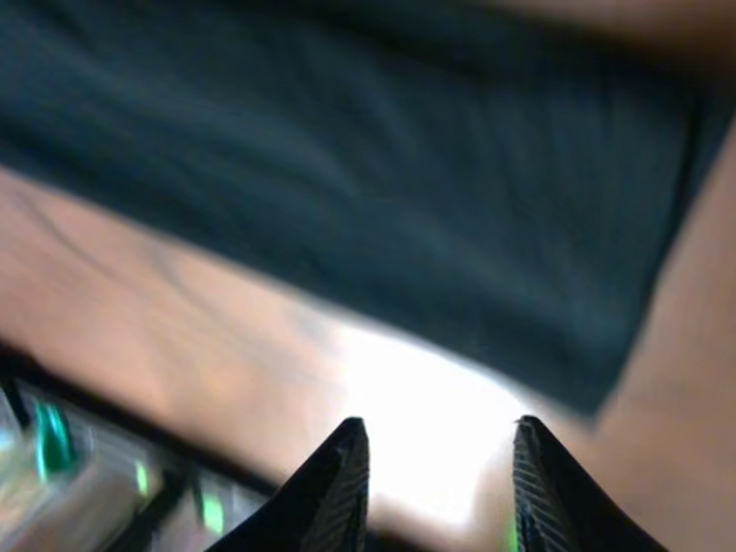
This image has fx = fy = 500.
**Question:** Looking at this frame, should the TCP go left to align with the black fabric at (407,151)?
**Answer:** Yes

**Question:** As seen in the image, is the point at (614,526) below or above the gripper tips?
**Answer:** Below

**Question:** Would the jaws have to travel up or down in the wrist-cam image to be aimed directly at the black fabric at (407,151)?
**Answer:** up

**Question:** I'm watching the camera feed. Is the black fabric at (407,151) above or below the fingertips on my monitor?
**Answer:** Above

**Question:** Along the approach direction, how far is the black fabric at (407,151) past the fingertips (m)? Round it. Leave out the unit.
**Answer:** 0.13

